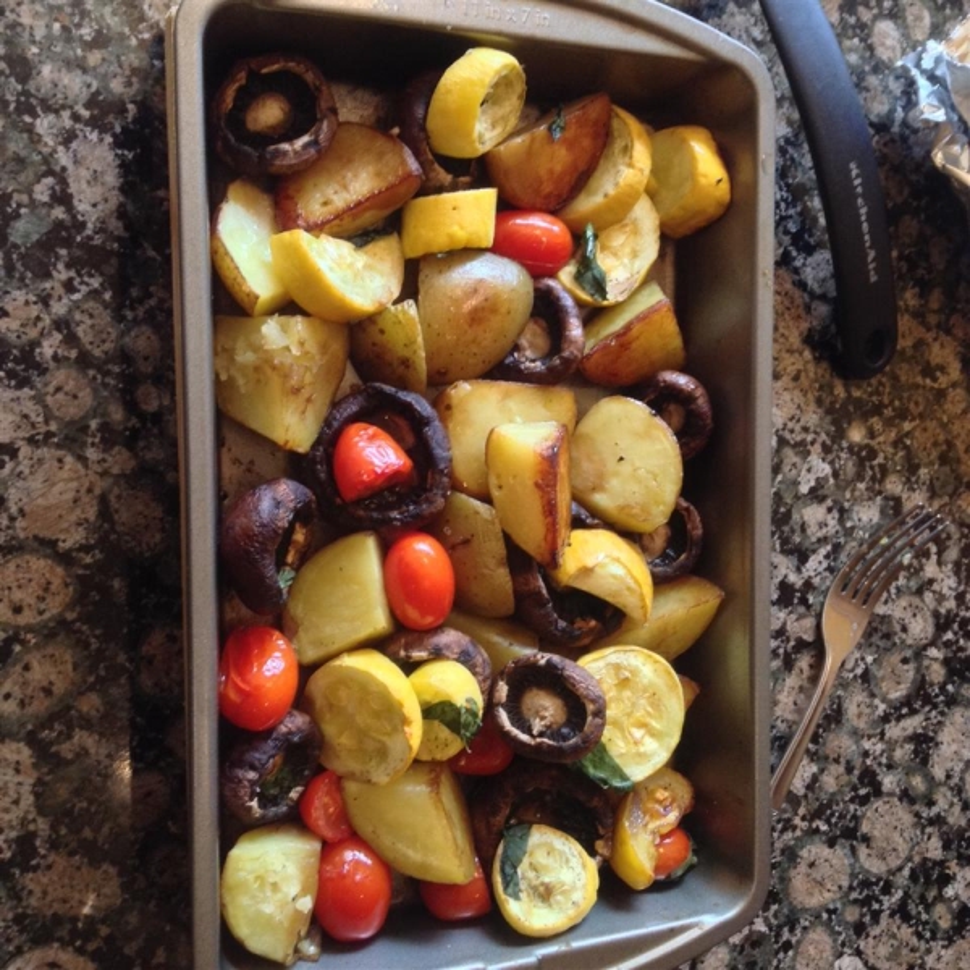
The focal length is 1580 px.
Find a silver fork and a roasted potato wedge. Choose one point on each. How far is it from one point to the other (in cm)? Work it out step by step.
Silver fork: at (856, 618), depth ≈ 60.5 cm
Roasted potato wedge: at (350, 183), depth ≈ 52.2 cm
Gap in the image plane ≈ 24.0 cm
Depth gap = 60.5 − 52.2 = 8.3 cm
Straight-line distance = √(gap in the image plane² + depth gap²) = √(24.0² + 8.3²) = 25.4 cm
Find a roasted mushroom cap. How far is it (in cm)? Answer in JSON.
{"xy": [414, 443], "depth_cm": 51.9}
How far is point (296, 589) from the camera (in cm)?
51.9
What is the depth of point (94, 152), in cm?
51.9
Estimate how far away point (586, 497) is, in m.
0.555
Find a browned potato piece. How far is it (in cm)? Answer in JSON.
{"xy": [532, 485], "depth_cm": 51.6}
